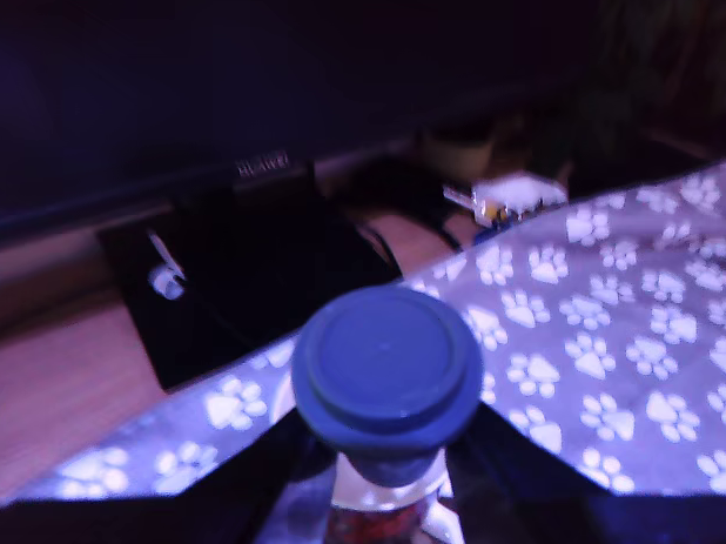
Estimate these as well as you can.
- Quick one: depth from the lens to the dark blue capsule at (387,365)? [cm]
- 8.5 cm
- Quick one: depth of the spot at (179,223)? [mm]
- 423 mm
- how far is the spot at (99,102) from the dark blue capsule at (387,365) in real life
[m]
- 0.214 m
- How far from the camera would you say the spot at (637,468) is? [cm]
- 29.5 cm
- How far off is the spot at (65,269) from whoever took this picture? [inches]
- 15.6 in
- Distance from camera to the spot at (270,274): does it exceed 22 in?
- No
